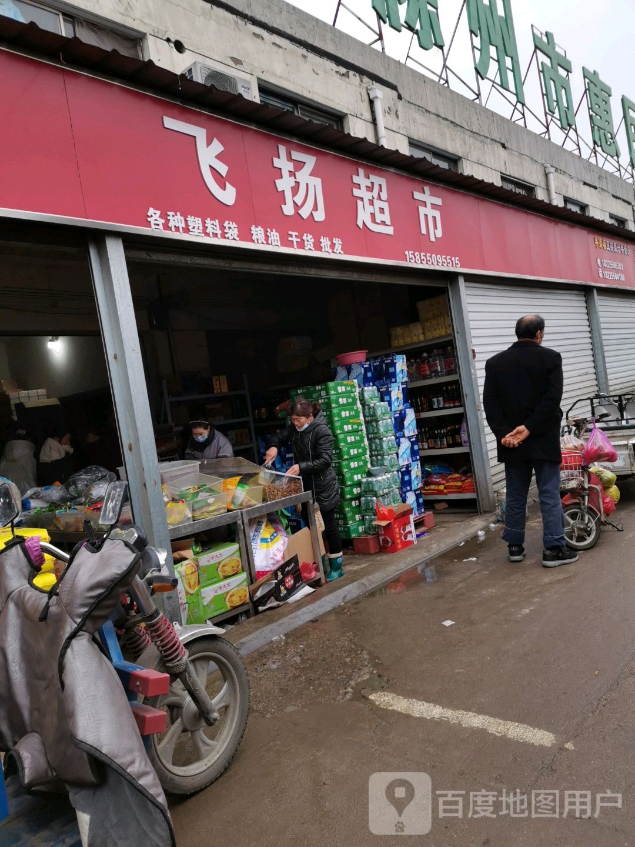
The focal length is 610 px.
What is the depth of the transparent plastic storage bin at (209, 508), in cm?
512.9
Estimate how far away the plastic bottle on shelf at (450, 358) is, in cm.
825.0
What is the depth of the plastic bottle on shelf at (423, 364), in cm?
851.6
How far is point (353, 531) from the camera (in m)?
7.121
